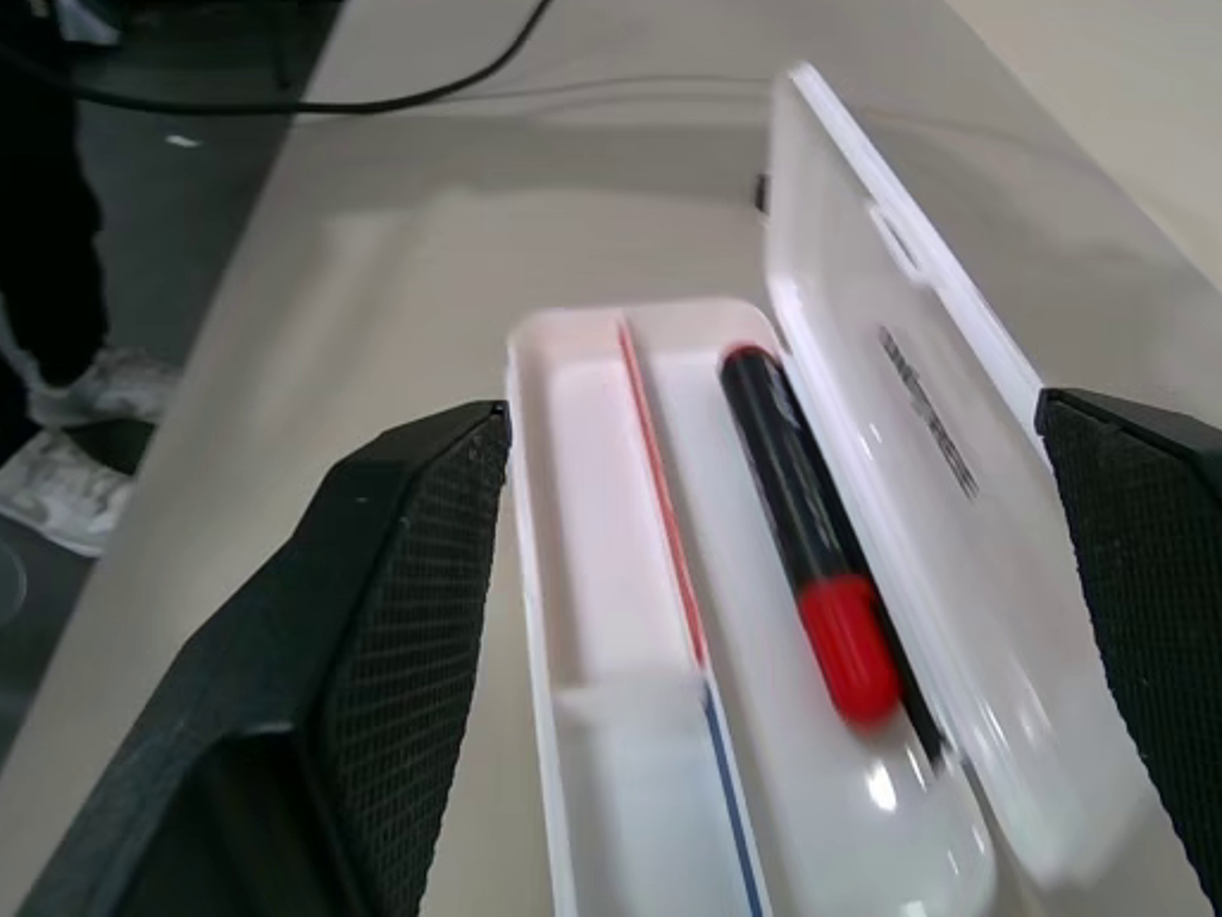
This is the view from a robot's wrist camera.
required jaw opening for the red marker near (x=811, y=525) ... 1.9 cm
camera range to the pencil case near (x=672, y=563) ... 25.8 cm
